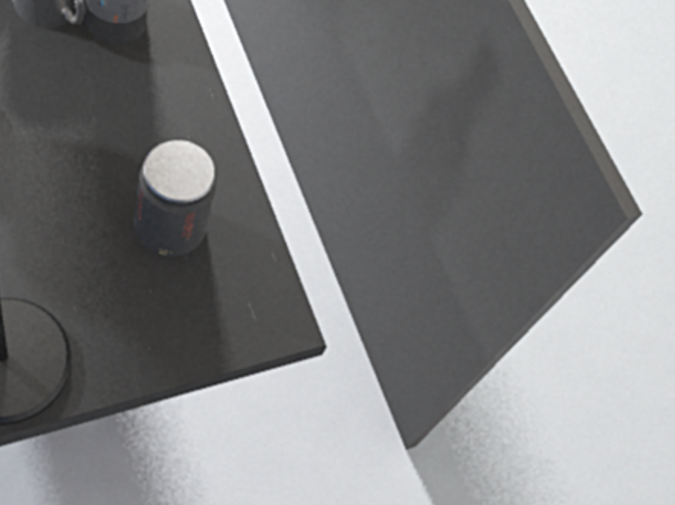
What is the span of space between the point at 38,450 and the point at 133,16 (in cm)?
78.7

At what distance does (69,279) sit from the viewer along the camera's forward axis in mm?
1129

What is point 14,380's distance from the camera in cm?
104.9

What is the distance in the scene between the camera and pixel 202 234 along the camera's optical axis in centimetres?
115.8

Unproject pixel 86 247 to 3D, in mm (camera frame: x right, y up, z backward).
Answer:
(-275, 5, -1150)

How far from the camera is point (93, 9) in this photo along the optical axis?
1238mm

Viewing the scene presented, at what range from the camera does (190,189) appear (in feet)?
3.506

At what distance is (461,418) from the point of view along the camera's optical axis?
6.179 ft

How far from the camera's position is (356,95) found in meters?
1.670

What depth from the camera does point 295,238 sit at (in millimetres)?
1972

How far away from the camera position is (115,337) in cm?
111.2

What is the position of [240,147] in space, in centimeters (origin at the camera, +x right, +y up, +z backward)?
(-11.5, 12.5, -125.2)

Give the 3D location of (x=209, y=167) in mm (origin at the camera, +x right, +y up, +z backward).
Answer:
(-131, 88, -1086)
